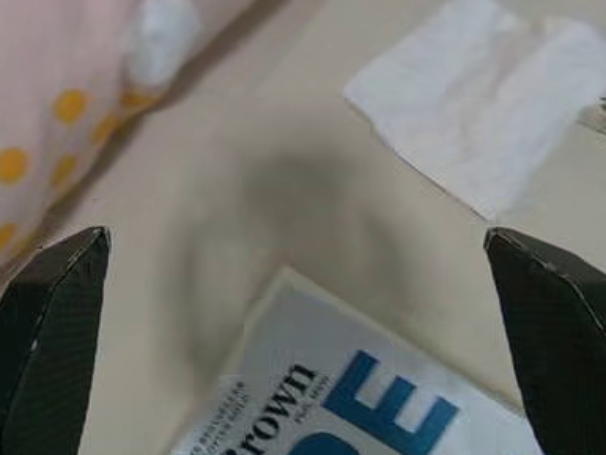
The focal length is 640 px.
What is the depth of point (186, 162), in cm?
28.9
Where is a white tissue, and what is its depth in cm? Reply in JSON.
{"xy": [476, 95], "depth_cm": 29.9}
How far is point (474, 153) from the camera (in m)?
0.288
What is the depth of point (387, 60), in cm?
30.8
